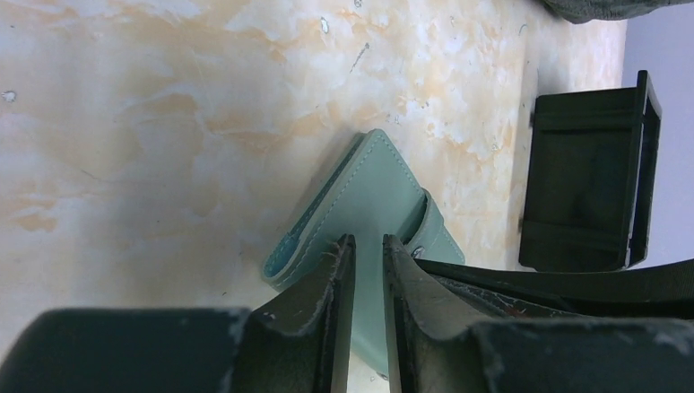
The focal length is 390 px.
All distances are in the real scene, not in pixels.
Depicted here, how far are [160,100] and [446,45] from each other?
16.2cm

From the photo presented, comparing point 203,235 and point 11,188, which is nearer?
point 11,188

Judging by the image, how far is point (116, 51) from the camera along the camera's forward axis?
0.104 meters

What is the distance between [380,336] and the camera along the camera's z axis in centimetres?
17.5

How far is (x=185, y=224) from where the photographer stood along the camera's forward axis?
12.1 cm

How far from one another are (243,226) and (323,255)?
0.035m

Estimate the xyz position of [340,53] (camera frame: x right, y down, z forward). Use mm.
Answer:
(-3, -59, 160)

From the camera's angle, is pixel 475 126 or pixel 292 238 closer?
pixel 292 238

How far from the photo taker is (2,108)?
9.0 centimetres

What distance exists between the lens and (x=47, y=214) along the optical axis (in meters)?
0.097

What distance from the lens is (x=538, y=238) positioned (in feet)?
1.012

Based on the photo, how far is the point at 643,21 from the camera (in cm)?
62.0

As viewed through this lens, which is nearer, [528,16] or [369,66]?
[369,66]

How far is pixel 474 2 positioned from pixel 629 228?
18.9cm

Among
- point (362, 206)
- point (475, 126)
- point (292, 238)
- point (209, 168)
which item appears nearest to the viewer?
point (209, 168)

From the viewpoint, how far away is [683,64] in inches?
22.94

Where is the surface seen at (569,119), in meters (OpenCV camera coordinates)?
(0.178, -0.061, 0.298)

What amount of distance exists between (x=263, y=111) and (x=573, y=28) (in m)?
0.390

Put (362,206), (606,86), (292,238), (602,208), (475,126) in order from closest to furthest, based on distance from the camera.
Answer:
(292,238), (362,206), (475,126), (602,208), (606,86)

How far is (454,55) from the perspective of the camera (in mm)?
223

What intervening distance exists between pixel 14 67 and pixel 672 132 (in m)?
0.785

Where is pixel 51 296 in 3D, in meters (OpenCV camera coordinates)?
(-0.073, 0.025, 0.099)
